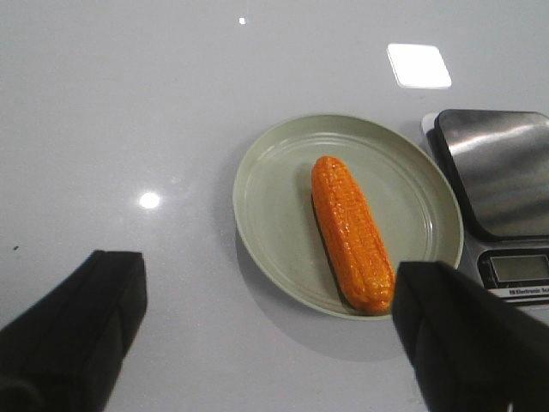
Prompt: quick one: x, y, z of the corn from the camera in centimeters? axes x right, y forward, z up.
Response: (6.0, 31.4, -4.6)

